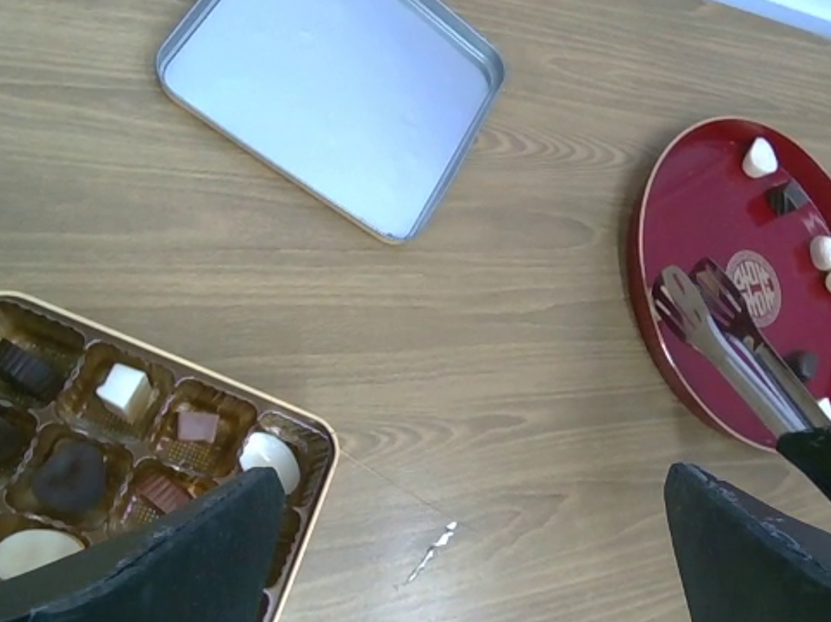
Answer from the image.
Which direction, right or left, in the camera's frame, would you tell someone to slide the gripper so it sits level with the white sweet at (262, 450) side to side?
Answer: left
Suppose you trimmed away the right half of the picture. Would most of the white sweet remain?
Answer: yes
